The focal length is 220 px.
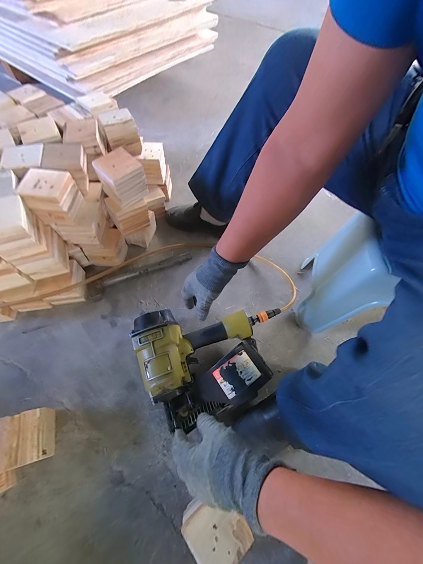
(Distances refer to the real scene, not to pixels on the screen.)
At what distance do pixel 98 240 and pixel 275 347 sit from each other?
0.586 meters

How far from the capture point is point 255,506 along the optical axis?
24.3cm

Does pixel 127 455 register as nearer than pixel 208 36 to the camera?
Yes

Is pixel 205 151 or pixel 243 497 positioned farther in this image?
pixel 205 151

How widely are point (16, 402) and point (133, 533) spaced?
39.8cm

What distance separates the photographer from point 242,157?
552mm

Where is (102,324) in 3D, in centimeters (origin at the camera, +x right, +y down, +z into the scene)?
(-31.6, 12.4, 65.0)

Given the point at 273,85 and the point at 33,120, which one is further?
the point at 33,120

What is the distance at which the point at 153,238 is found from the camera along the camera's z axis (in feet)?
2.603

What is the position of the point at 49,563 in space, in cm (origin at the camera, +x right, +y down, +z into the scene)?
(-31.5, 54.8, 43.5)

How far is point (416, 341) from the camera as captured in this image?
0.171 meters

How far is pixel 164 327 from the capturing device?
541mm

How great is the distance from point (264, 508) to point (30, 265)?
650mm

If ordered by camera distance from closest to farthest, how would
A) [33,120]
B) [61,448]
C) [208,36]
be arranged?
[61,448]
[33,120]
[208,36]

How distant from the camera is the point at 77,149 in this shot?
590 mm

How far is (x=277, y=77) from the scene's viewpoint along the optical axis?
0.420 meters

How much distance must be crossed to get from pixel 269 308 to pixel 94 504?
2.038 ft

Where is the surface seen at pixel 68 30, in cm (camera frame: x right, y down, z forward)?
(-59.5, -104.5, 92.7)

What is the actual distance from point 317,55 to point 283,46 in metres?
0.244

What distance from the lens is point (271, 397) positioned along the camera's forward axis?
527mm

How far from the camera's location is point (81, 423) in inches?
21.06

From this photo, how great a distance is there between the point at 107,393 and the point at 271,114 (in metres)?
0.737

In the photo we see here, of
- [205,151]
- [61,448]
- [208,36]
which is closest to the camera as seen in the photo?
[61,448]
